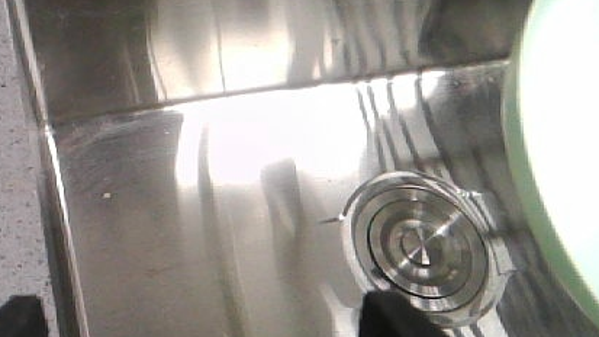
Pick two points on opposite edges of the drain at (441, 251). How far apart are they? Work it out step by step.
Real size ≈ 13.6 cm
Edges: (348, 209), (504, 280)
Size in the image = sqrt((504 - 348)^2 + (280 - 209)^2) = 171 px
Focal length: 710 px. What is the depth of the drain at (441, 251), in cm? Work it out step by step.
Depth = focal length * real size / size in the image = 710 * 13.6 / 171 = 56.5 cm
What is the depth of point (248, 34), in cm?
55.9
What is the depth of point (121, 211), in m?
0.559
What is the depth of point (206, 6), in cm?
51.8
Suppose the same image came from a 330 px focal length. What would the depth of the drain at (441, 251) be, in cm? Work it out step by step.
Depth = focal length * real size / size in the image = 330 * 13.6 / 171 = 26.2 cm
